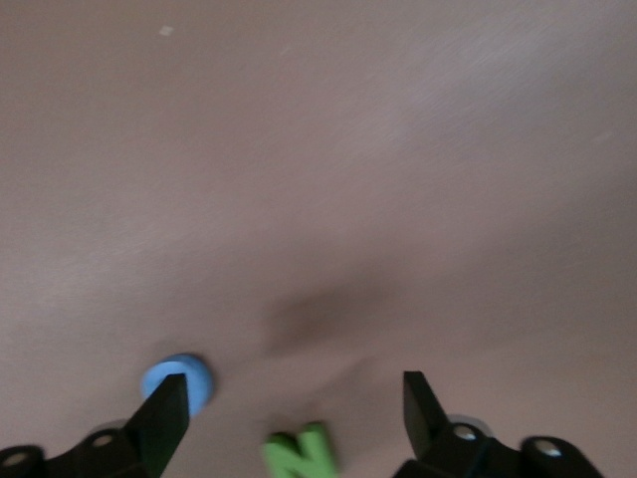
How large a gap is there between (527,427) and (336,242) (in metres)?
0.13

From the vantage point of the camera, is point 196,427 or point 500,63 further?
point 196,427

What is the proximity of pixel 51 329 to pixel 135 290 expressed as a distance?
0.175ft

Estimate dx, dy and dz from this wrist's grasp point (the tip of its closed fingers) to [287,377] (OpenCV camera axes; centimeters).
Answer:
(-0.6, 1.0, 3.2)

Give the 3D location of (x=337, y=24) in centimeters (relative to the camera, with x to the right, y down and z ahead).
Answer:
(0.8, -9.7, 17.2)

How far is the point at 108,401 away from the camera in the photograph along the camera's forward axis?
20.5 centimetres

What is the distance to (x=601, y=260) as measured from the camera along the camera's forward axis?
0.18m

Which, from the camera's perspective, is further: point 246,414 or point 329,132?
point 246,414

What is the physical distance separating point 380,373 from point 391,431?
0.03 meters

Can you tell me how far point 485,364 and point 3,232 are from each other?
253 millimetres

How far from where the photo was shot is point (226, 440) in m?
0.20

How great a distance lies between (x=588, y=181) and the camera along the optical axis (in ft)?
0.57

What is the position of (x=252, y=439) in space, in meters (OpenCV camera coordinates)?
(-0.036, 0.105, 0.202)

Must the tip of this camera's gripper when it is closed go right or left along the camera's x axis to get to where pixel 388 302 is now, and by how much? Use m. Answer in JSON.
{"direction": "right", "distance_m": 0.044}

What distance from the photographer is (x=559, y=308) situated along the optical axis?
0.18 meters

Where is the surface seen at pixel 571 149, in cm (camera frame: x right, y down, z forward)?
(11.3, -4.1, 17.2)

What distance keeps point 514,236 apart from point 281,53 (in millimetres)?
137

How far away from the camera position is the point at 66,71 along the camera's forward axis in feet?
0.60

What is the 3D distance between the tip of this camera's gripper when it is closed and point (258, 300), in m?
0.05

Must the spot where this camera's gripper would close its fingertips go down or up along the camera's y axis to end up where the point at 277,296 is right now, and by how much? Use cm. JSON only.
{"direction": "up", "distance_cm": 3.2}

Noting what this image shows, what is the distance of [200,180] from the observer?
0.610ft

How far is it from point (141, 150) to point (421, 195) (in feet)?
0.45

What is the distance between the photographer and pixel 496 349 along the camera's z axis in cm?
18.6

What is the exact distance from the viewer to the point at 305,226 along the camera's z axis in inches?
7.28

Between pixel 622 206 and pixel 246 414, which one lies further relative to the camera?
pixel 246 414
